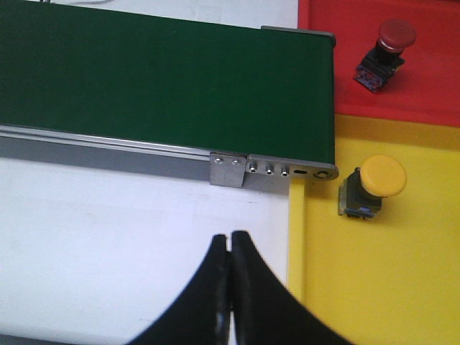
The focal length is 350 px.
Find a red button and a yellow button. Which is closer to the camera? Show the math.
Red button: at (397, 32), depth ≈ 36.6 cm
Yellow button: at (384, 177), depth ≈ 29.6 cm
Comparison: 29.6 < 36.6
Closer: yellow button
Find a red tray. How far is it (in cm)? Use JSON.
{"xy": [422, 93], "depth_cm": 42.8}
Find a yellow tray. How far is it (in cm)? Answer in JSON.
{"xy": [379, 278], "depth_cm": 33.2}
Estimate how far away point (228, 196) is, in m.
0.37
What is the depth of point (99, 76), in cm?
33.9
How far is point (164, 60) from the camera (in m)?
0.35
